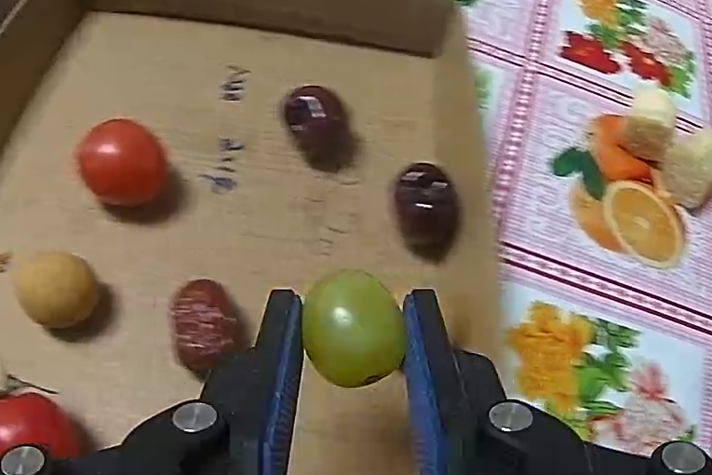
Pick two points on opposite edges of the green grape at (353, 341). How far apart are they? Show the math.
Physical size ≈ 2.5 cm
Edge pixels: (353, 270), (353, 386)
Size in pixels = 386 − 270 = 116 px
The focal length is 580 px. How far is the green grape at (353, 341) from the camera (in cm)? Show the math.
Distance = focal length × physical size ÷ size in pixels = 580 × 2.5 ÷ 116 = 12.5 cm
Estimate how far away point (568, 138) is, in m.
0.273
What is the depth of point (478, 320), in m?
0.176
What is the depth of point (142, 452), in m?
0.071
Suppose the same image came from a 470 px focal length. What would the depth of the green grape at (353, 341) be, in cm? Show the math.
Distance = focal length × physical size ÷ size in pixels = 470 × 2.5 ÷ 116 = 10.1 cm
